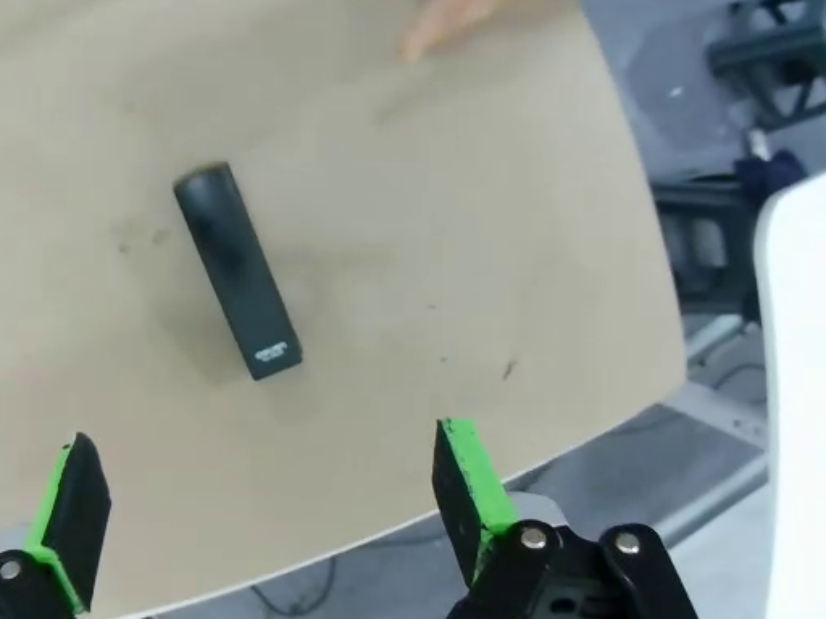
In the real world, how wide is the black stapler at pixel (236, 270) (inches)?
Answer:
1.2 in.
